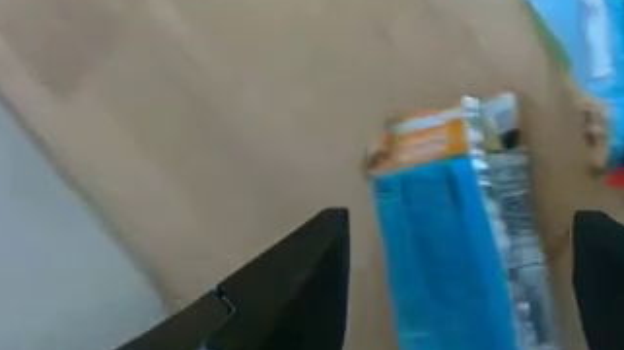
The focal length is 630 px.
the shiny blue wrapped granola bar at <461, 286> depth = 135 mm.
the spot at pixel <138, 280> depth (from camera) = 177 mm.
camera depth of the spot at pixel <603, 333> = 88 mm.
